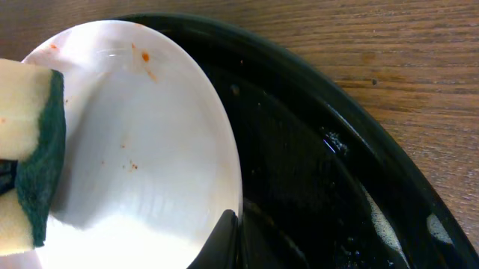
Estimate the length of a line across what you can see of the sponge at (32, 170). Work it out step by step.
True size ≈ 10.8 cm
Edge pixels: (32, 65), (32, 248)
Apparent size = 248 - 65 = 183 px
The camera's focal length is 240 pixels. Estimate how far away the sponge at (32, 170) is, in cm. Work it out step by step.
Distance from the camera = focal length · true size / apparent size = 240 · 10.8 / 183 = 14.2 cm
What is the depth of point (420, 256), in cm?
8.0
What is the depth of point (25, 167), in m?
0.138
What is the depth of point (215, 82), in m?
0.127
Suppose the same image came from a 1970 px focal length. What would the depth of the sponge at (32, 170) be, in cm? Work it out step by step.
Distance from the camera = focal length · true size / apparent size = 1970 · 10.8 / 183 = 116.3 cm
